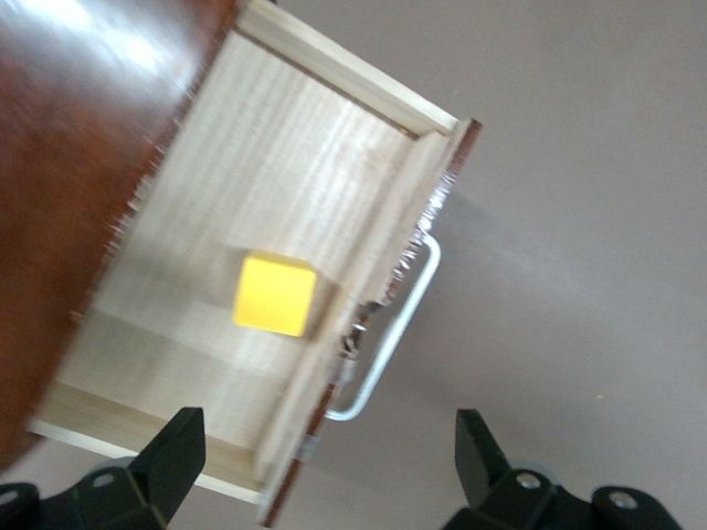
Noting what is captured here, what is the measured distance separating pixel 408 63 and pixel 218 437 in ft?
1.337

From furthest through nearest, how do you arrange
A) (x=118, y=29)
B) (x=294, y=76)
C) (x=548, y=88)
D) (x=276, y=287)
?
1. (x=548, y=88)
2. (x=294, y=76)
3. (x=276, y=287)
4. (x=118, y=29)

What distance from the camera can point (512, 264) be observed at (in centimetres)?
48.9

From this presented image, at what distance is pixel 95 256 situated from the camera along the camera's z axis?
0.781 ft

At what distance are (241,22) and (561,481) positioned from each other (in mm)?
604

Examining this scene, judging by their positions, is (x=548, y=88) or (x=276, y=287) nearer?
(x=276, y=287)

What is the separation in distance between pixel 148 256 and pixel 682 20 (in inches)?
23.94

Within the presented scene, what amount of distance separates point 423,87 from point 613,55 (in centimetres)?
22.1

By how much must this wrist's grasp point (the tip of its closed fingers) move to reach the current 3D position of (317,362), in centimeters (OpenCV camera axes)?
(-1.9, 0.8, 16.0)

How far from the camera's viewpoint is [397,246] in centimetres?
30.0

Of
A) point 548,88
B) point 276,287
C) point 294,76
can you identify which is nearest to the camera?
point 276,287

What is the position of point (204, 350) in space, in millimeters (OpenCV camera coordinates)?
(-123, 65, 344)

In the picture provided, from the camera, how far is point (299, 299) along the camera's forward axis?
0.984 ft

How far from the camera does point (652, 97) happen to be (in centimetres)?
48.5

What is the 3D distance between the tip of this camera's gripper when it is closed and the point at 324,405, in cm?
13.9

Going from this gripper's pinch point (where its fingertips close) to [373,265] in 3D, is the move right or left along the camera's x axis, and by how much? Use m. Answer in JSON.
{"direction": "right", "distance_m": 0.023}

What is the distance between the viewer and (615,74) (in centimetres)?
47.7

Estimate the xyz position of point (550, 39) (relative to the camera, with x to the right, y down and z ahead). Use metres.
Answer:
(0.211, -0.252, 0.463)

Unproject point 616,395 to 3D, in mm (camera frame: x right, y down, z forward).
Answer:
(323, 157, 527)

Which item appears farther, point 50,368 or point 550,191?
point 550,191

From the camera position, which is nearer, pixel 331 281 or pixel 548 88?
pixel 331 281

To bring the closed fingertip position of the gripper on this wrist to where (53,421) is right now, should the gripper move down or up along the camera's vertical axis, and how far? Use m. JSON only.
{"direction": "down", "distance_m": 0.040}

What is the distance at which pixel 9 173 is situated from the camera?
0.747ft

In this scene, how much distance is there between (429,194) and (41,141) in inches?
8.97

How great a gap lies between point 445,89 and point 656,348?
40.7 centimetres

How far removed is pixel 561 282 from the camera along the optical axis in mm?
500

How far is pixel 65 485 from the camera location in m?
0.462
